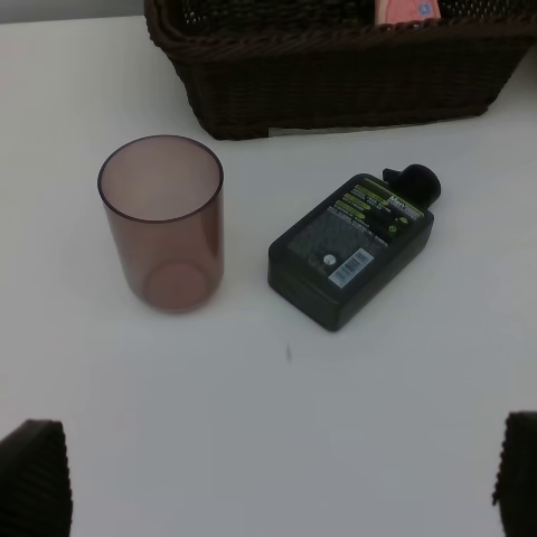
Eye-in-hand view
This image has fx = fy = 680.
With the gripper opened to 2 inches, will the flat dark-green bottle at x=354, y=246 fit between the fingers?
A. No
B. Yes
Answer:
A
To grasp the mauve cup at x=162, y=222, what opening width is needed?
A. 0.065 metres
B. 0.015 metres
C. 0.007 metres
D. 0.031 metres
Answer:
A
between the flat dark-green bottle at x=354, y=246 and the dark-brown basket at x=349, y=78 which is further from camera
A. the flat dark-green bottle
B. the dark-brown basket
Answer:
B
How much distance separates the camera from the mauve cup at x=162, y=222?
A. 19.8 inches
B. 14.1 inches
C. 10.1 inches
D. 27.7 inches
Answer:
B
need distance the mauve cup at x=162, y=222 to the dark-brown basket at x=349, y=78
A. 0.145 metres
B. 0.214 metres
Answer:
B
